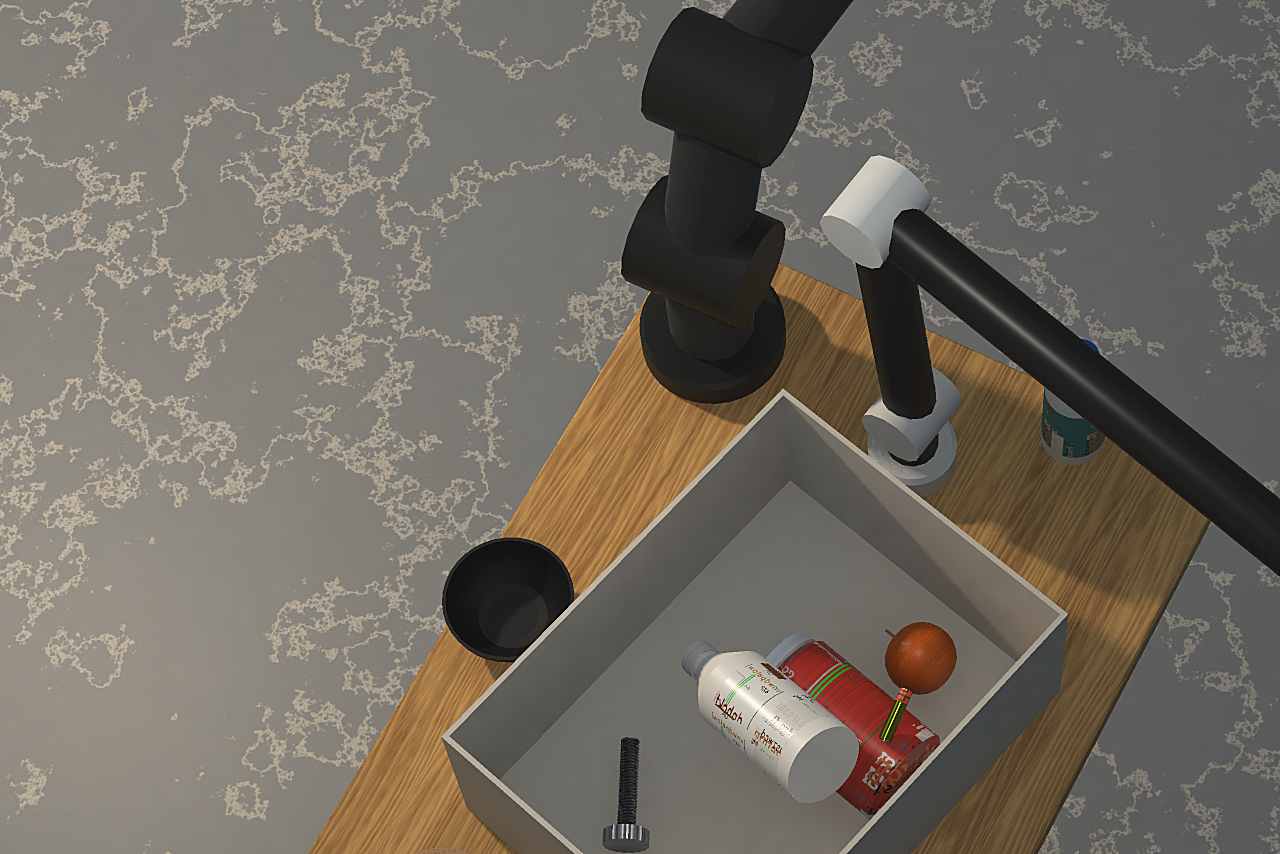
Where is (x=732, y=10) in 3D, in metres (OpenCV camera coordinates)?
(0.074, -0.332, 2.728)

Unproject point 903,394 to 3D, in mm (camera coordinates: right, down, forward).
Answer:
(214, -26, 2777)

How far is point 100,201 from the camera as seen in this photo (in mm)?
3928

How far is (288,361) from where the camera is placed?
3822 millimetres

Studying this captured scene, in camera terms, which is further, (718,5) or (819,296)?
(718,5)

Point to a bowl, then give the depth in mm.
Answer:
(505, 597), 2902 mm

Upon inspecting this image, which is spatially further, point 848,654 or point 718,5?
point 718,5

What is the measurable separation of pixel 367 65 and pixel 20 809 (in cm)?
96.2

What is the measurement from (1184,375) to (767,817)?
1118 millimetres

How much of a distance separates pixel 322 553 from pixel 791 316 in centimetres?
89.3

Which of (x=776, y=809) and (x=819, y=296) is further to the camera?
(x=819, y=296)

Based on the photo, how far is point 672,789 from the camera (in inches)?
110.98

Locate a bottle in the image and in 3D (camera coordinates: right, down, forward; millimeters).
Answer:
(772, 721), at (103, 229, 2664)

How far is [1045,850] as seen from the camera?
11.538 feet

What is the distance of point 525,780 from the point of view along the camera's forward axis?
2832mm

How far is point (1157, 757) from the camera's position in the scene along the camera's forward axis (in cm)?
355.1

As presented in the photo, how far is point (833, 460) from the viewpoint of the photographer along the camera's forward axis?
110.56 inches

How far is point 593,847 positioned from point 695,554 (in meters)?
0.26

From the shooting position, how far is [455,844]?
110.84 inches
